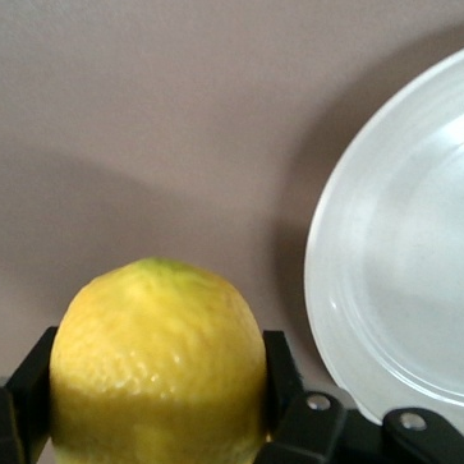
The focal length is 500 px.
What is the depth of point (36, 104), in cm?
22.3
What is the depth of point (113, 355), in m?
0.120
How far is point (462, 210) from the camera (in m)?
0.213
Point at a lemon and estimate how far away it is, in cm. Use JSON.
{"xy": [160, 366], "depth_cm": 11.8}
